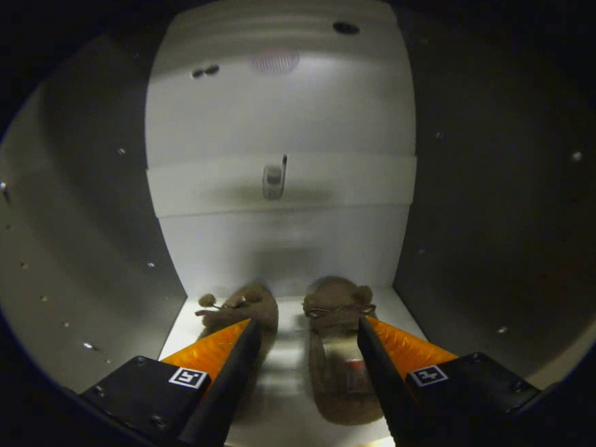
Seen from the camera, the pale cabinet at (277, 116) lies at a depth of 219 mm.
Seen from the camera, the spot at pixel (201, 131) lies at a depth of 221 mm.
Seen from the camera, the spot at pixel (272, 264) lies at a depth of 303 mm.
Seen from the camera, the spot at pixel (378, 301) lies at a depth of 298 mm.
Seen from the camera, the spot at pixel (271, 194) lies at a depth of 259 mm.
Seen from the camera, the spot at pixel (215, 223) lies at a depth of 273 mm.
